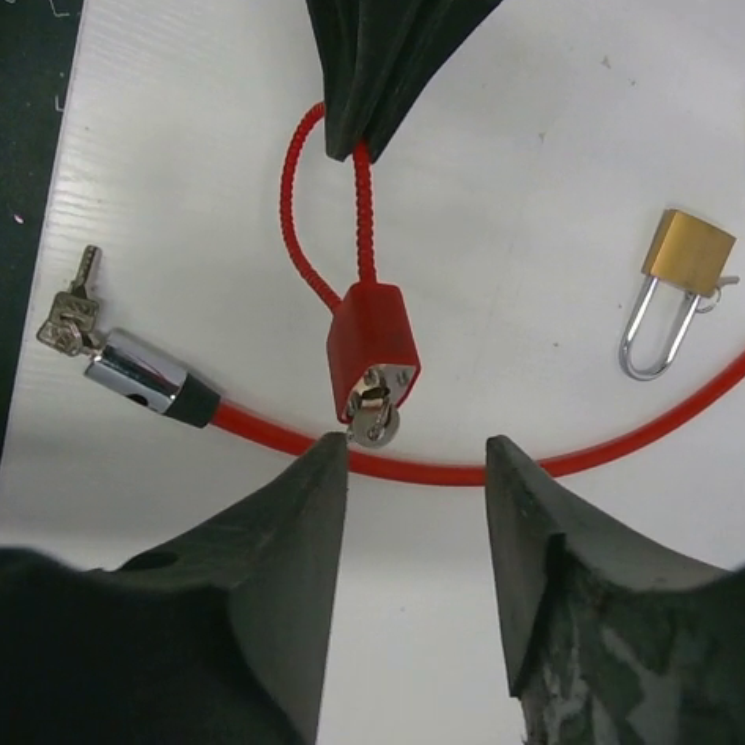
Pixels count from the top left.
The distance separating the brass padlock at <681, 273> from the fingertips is 33 centimetres.
